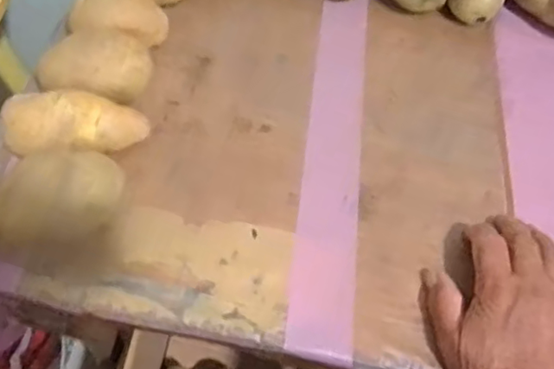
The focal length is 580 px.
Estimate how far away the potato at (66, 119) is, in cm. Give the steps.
Opposite edges: (1, 125), (148, 119)
Actual size ~ 10.9 cm
Size in pixels = sqrt((148 - 1)**2 + (125 - 119)**2) = 147 px
Distance = focal length * actual size / size in pixels = 580 * 10.9 / 147 = 43.0 cm
